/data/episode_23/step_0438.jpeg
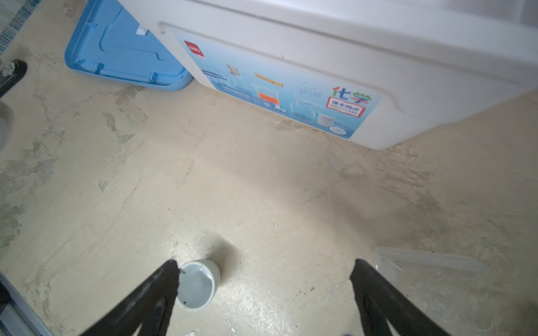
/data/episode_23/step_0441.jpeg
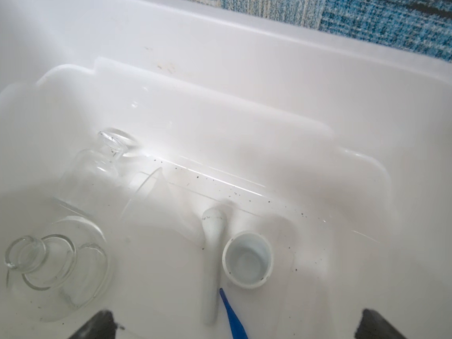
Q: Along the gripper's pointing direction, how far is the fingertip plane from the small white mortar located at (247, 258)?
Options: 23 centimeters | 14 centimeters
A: 14 centimeters
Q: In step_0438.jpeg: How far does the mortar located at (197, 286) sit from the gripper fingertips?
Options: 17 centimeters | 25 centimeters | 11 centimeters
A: 17 centimeters
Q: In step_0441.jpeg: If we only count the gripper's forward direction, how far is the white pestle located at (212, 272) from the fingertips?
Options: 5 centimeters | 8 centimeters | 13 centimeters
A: 13 centimeters
